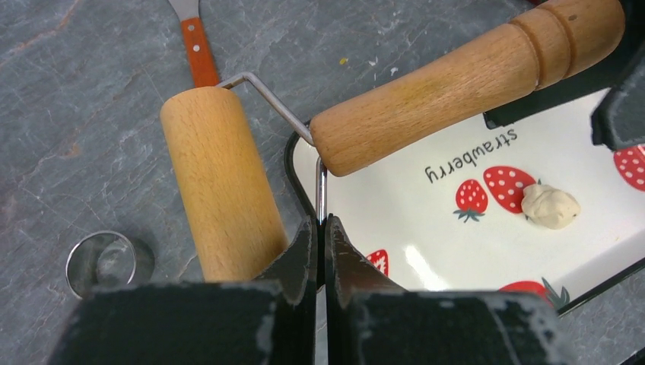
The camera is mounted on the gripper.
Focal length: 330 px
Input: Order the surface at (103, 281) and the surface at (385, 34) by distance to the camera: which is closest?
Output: the surface at (103, 281)
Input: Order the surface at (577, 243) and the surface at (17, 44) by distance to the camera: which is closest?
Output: the surface at (577, 243)
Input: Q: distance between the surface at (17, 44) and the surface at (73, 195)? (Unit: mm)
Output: 197 millimetres
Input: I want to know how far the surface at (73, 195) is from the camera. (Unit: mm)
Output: 327 millimetres
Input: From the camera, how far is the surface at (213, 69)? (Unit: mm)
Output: 346 millimetres
